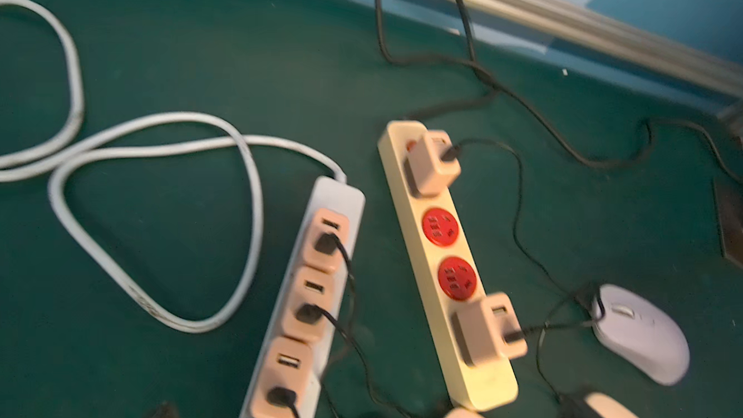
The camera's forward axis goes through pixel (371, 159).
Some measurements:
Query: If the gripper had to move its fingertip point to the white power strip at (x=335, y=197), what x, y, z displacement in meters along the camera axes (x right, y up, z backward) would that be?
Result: (-0.027, 0.045, -0.215)
